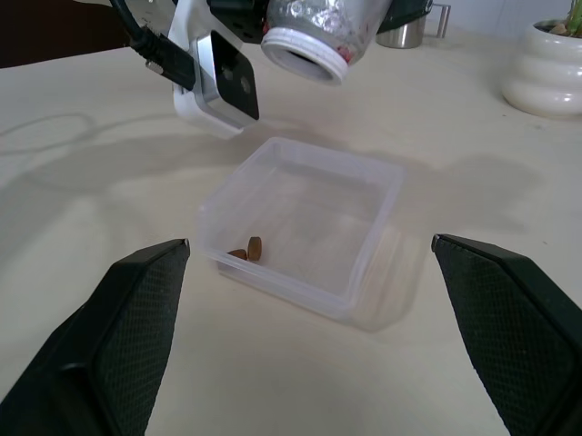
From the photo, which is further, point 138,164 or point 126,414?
point 138,164

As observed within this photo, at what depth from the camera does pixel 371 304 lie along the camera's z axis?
8.07 inches

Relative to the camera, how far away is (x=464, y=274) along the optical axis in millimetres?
87

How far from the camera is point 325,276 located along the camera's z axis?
0.724 ft

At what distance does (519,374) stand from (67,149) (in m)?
0.39

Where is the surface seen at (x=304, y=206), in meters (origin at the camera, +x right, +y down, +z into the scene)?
(0.017, -0.006, 0.272)

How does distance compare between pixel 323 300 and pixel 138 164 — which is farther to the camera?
pixel 138 164

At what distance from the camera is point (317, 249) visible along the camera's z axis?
23.9cm

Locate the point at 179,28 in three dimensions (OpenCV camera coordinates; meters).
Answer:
(-0.051, -0.092, 0.176)

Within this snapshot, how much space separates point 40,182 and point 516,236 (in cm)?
38.0

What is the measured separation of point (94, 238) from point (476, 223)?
0.899 feet

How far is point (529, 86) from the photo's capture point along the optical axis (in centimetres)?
38.8

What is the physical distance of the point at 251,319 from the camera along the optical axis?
19.9 centimetres

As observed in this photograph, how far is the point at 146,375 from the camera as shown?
2.81 inches

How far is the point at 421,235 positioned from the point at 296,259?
0.296ft

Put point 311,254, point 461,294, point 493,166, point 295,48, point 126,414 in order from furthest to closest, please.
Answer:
point 493,166 > point 311,254 > point 295,48 > point 461,294 > point 126,414

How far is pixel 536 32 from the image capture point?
37.5cm

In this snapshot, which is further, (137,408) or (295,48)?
(295,48)

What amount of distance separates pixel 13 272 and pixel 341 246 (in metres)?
0.21

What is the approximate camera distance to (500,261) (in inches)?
2.95

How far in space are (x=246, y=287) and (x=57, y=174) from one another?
0.22 m

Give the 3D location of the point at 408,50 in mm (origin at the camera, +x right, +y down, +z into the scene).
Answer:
(207, -269, 577)

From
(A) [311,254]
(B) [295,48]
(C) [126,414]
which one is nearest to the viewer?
(C) [126,414]
